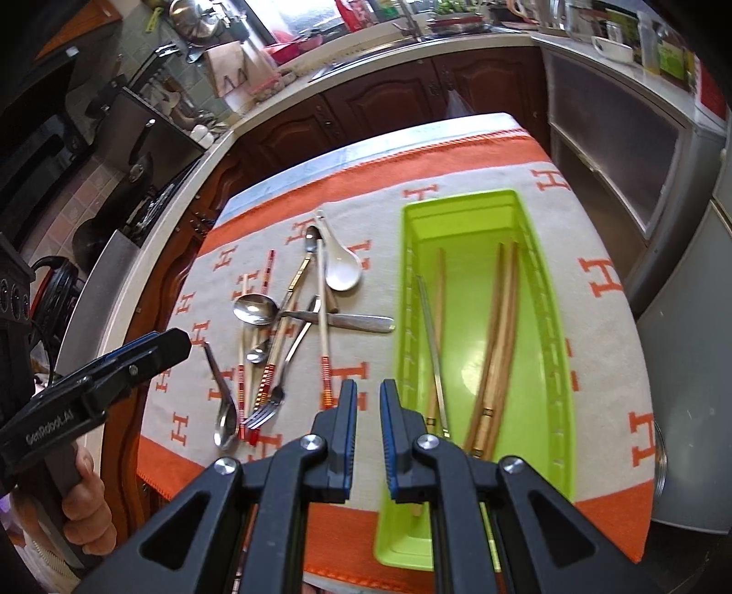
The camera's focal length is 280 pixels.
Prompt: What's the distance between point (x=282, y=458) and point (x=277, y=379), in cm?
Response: ~22.0 centimeters

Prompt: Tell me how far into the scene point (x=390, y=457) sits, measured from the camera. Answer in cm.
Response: The depth is 7.5 centimeters.

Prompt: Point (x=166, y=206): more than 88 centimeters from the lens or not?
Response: no

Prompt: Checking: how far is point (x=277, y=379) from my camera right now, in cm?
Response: About 27.8 centimeters.

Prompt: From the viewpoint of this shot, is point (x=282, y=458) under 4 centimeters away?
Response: no

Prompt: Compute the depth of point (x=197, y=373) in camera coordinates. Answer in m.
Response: 0.336 meters from the camera.

